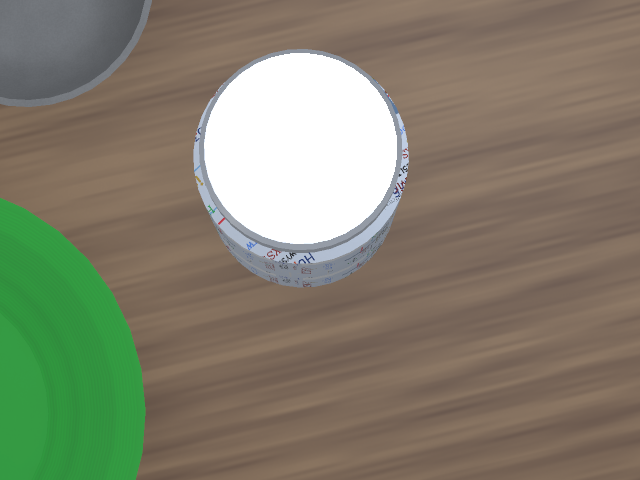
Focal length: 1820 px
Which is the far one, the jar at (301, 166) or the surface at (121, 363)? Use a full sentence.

Measured from the camera, the farther of the jar at (301, 166) and the surface at (121, 363) is the surface at (121, 363).

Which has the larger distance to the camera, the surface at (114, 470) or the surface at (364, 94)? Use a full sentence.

When the surface at (114, 470) and the surface at (364, 94) are compared by camera distance, the farther is the surface at (114, 470).

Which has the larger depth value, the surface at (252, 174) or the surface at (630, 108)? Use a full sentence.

As for the surface at (252, 174) and the surface at (630, 108), the farther away is the surface at (630, 108).

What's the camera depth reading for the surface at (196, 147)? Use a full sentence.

The distance from the camera to the surface at (196, 147) is 675 millimetres.

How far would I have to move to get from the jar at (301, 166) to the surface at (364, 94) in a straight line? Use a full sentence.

The jar at (301, 166) and the surface at (364, 94) sit about 35 millimetres from each other.

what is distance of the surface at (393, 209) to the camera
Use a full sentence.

Along the camera's viewing axis, the surface at (393, 209) is 674 millimetres out.

